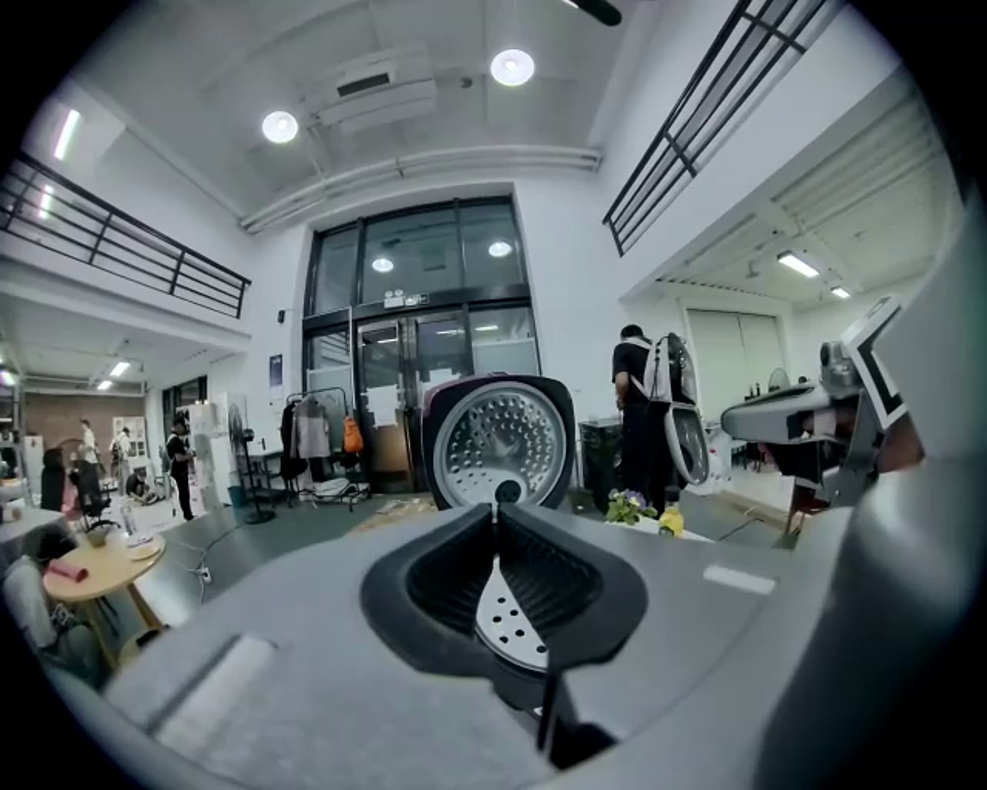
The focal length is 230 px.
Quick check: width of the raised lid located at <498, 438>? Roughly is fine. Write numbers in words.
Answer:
Seventeen centimetres
